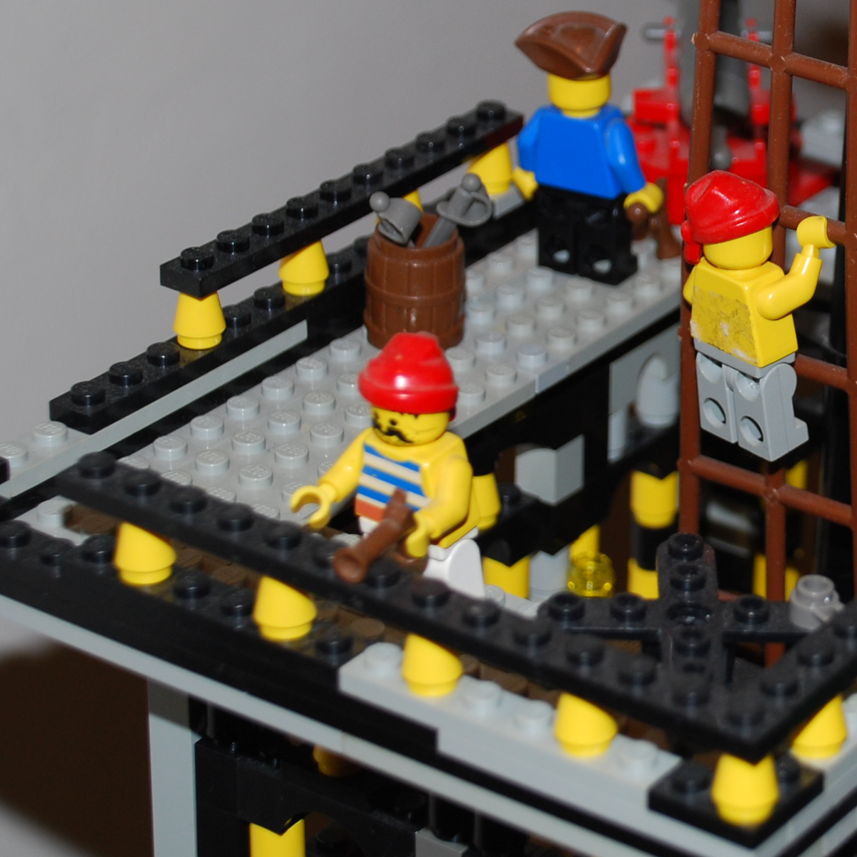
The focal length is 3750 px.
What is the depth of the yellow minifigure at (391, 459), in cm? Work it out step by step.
Edges: (408, 332), (408, 556)
Real span: about 3.0 cm
Span in pixels = 556 - 332 = 224 px
Distance = focal length * real span / span in pixels = 3750 * 3.0 / 224 = 50.2 cm
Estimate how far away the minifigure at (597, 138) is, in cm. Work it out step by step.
Edges: (549, 15), (612, 283)
Real span: about 4.5 cm
Span in pixels = sqrt((612 - 549)^2 + (283 - 15)^2) = 275 px
Distance = focal length * real span / span in pixels = 3750 * 4.5 / 275 = 61.4 cm
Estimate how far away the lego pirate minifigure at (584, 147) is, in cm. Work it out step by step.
Edges: (552, 13), (616, 283)
Real span: about 4.5 cm
Span in pixels = sqrt((616 - 552)^2 + (283 - 13)^2) = 277 px
Distance = focal length * real span / span in pixels = 3750 * 4.5 / 277 = 60.9 cm
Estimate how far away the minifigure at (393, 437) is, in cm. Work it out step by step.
Edges: (409, 332), (410, 557)
Real span: about 3.0 cm
Span in pixels = sqrt((410 - 409)^2 + (557 - 332)^2) = 225 px
Distance = focal length * real span / span in pixels = 3750 * 3.0 / 225 = 50.0 cm
